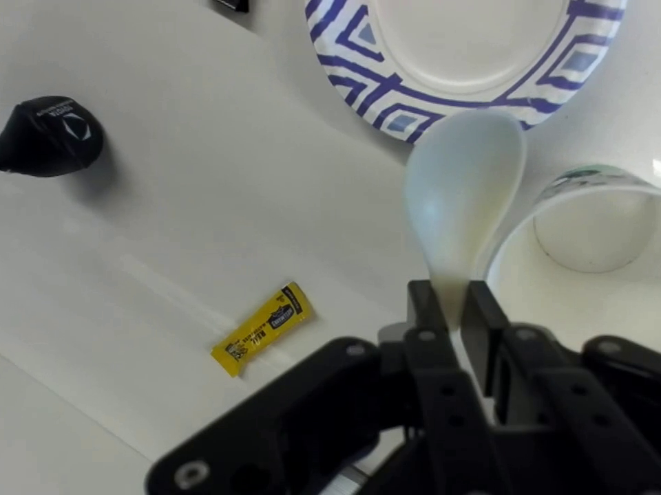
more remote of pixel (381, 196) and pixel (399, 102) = pixel (381, 196)
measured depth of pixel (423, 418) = 8.9 centimetres
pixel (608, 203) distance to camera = 26.0 centimetres
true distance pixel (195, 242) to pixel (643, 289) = 29.9 centimetres
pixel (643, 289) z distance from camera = 25.5 centimetres
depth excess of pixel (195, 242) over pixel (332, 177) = 6.5 centimetres
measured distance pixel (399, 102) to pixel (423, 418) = 20.9 centimetres
